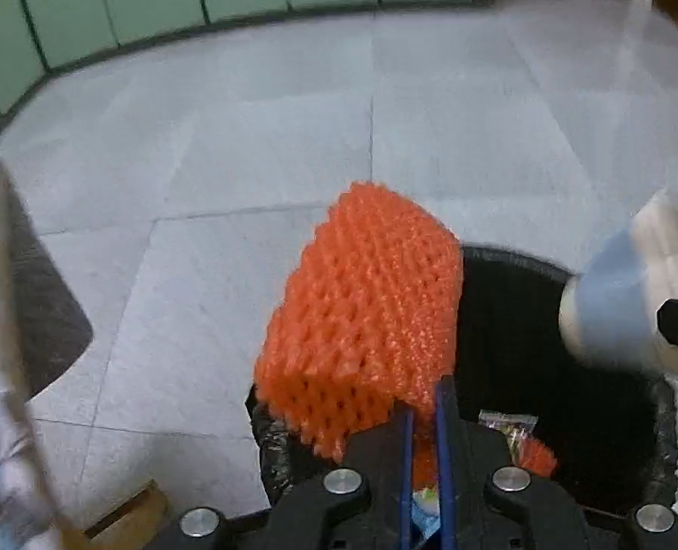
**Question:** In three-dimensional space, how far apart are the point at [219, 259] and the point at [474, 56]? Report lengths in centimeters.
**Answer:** 103.5 centimetres

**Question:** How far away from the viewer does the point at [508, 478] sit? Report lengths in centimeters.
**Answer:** 7.5 centimetres

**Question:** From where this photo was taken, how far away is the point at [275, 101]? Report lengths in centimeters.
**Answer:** 126.5 centimetres

